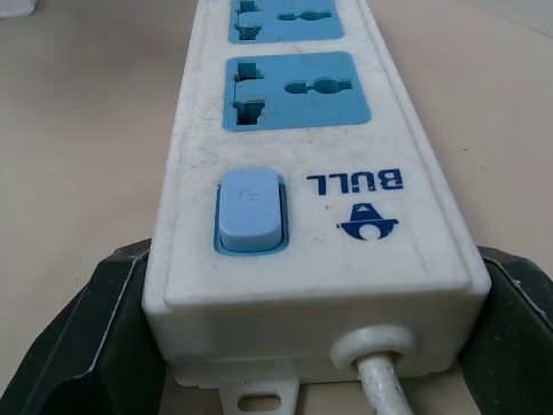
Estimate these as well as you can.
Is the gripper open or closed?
The gripper is open, with its two jaws apart.

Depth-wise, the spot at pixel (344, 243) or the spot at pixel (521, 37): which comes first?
The spot at pixel (344, 243)

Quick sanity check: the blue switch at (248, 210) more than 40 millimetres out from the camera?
Yes

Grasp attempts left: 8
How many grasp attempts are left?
There are 8 grasp attempts left.

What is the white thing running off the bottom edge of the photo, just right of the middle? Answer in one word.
Cable

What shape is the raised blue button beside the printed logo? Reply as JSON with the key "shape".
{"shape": "rounded rectangle"}

